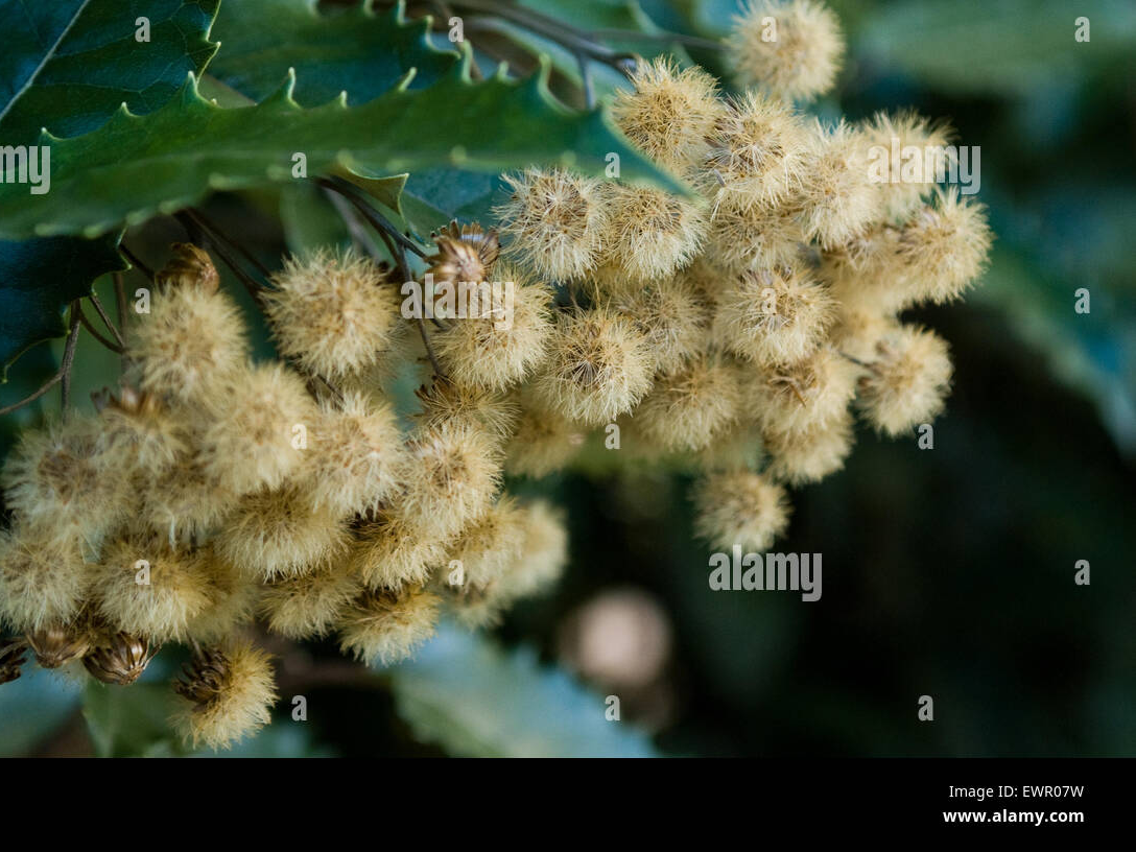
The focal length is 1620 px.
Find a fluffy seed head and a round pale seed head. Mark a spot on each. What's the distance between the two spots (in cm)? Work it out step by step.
Fluffy seed head: pixel (331, 311), depth ~ 14.7 cm
Round pale seed head: pixel (786, 44), depth ~ 17.6 cm
Offset in the image plane ~ 5.6 cm
Depth offset = 17.6 - 14.7 = 2.9 cm
Total distance = sqrt(offset in the image plane**2 + depth offset**2) = sqrt(5.6**2 + 2.9**2) = 6.3 cm
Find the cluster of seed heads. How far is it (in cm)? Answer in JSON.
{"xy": [501, 395], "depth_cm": 15.9}
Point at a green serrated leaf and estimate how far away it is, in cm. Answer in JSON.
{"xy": [288, 143], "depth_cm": 13.2}
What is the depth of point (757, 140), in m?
0.154
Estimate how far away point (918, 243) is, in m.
0.162
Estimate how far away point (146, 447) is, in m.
0.142
